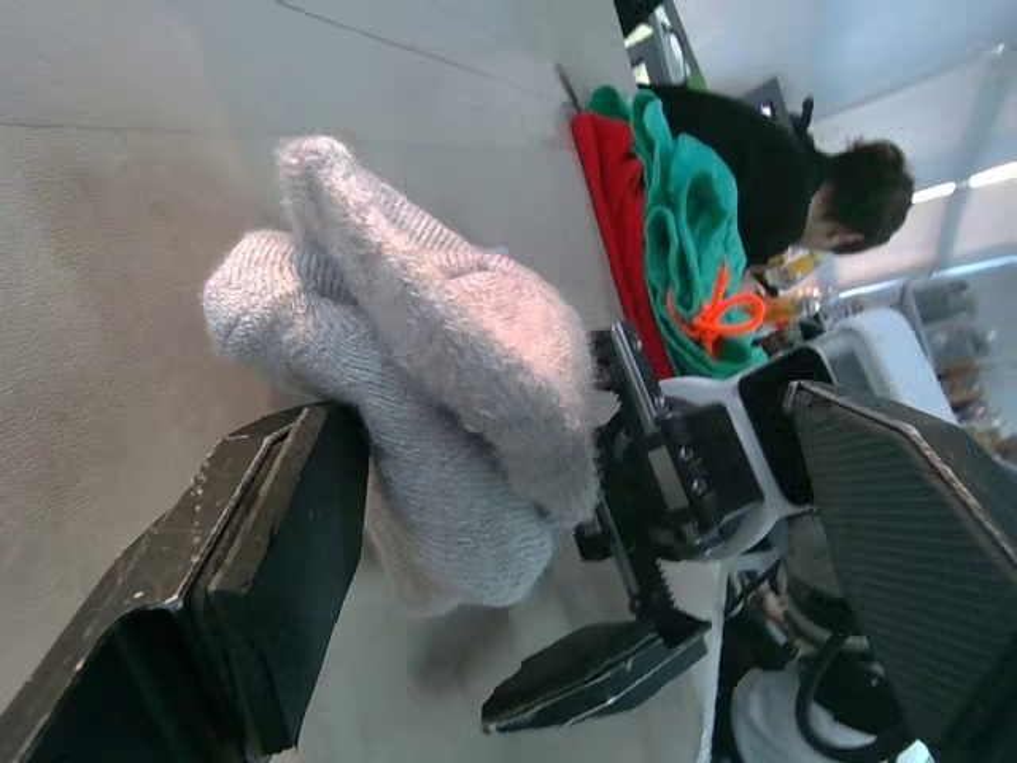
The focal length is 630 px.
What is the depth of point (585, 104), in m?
0.451
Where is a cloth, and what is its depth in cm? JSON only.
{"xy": [369, 309], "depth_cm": 8.5}
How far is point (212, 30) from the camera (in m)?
0.144
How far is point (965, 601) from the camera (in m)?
0.062
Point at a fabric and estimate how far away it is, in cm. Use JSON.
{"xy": [693, 242], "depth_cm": 45.4}
